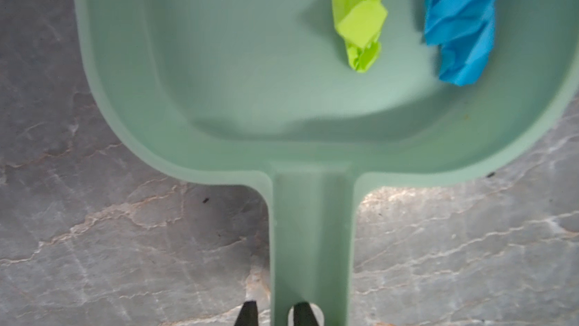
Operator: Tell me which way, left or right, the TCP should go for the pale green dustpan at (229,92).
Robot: left
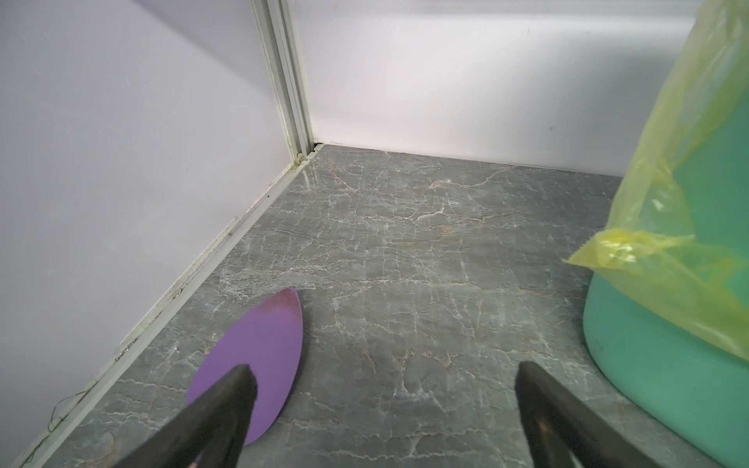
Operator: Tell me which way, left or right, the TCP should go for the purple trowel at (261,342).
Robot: left
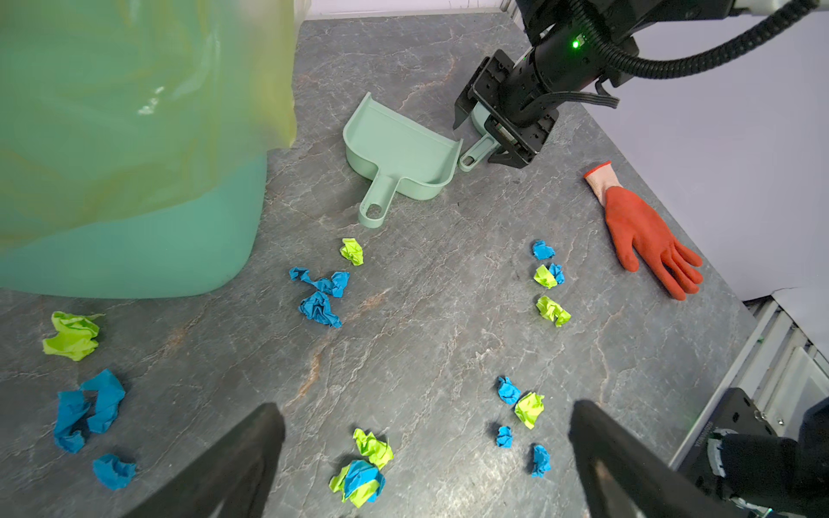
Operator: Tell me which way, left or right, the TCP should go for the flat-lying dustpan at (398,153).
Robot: left
